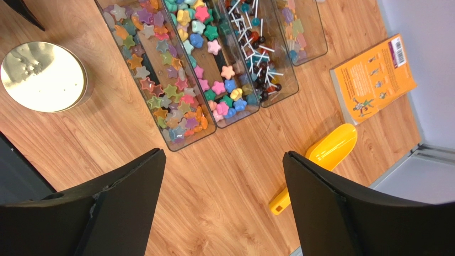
1. is the candies seen at <176, 101> more right than the gripper fingers
no
2. How far is the candies seen at <176, 101> beyond where the jaws currently end, along the gripper axis? I need it in inches. Leave out the unit.
7.4
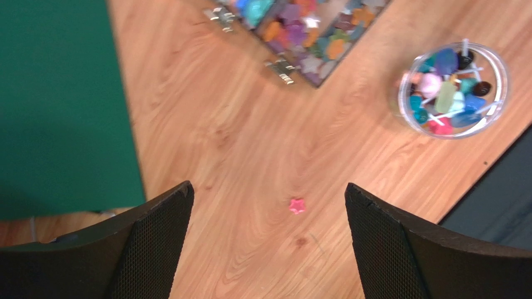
3. is the green folder seen at <62, 106> more right than the gripper fingers
no
4. How far is the green folder seen at <62, 106> beyond where the jaws currently end, along the gripper axis? I need it in inches. Leave out the unit.
7.1
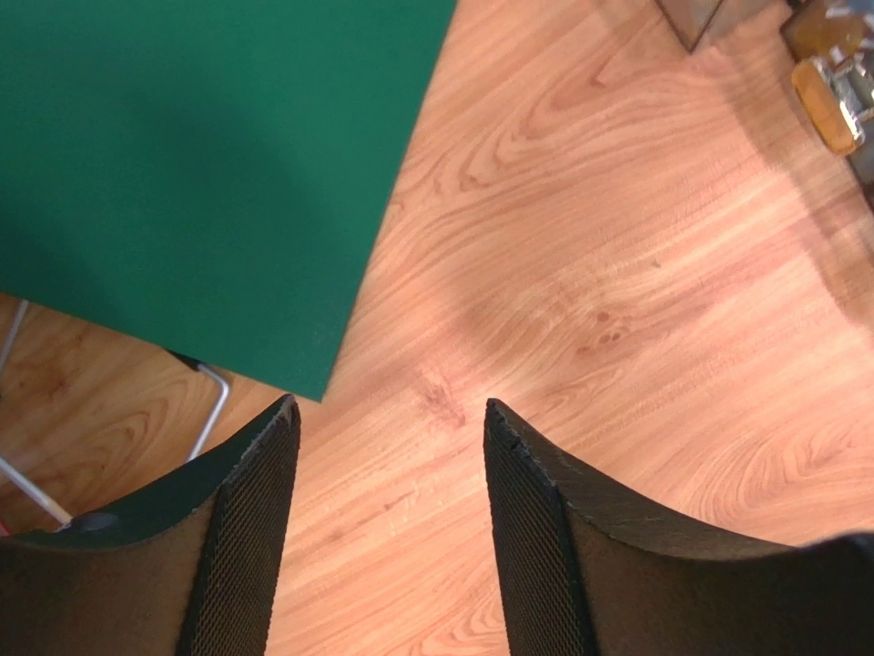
5. is the green board seen at <117, 164> more right than the gripper fingers
no
6. How far is the green board seen at <117, 164> beyond where the jaws currently end, along the gripper axis? I need it in inches. Leave out the unit.
7.0
